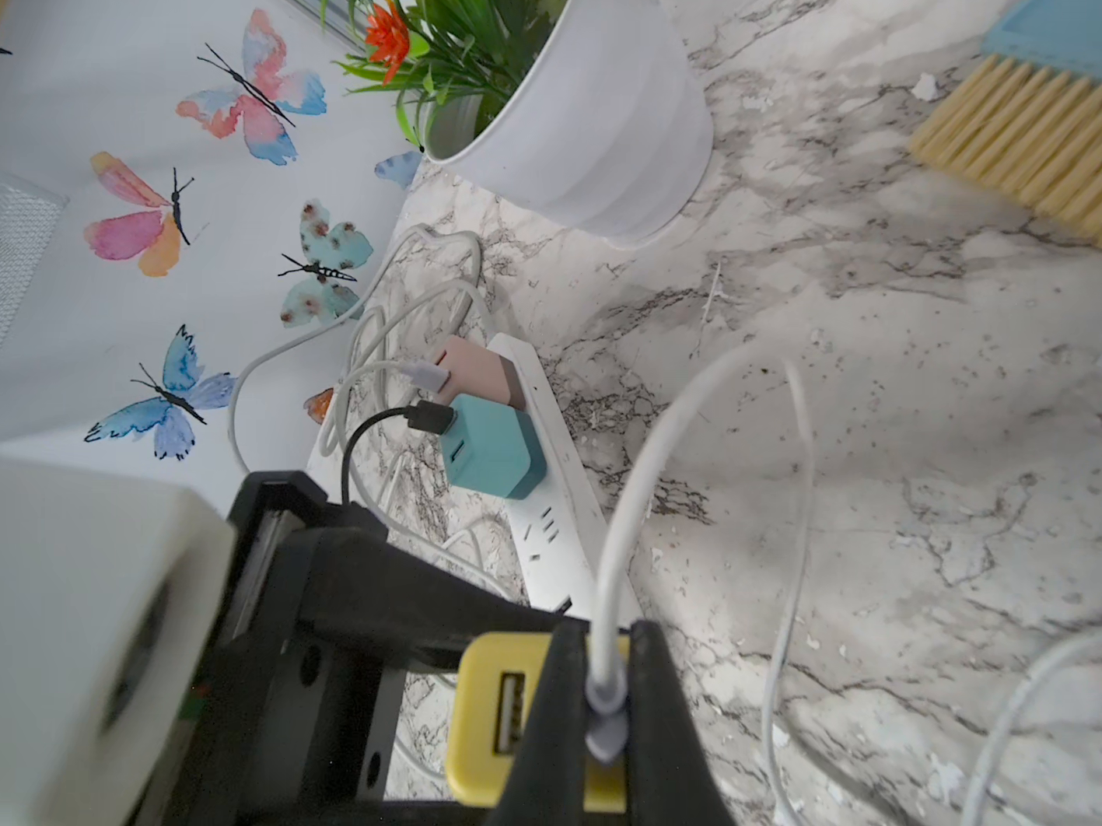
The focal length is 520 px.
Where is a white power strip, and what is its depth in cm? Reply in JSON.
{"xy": [554, 520], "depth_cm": 25.2}
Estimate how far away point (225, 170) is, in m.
0.59
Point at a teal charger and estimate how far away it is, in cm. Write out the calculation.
Location: (492, 452)
Opposite edges: (442, 435), (545, 462)
Span in the image = sqrt((545 - 442)**2 + (462 - 435)**2) = 106 px
True span ~ 5.2 cm
Depth = focal length * true span / span in the image = 520 * 5.2 / 106 = 25.5 cm
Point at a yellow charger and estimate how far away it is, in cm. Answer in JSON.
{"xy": [503, 659], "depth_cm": 9.0}
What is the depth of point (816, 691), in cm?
17.3
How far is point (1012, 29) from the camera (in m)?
0.19
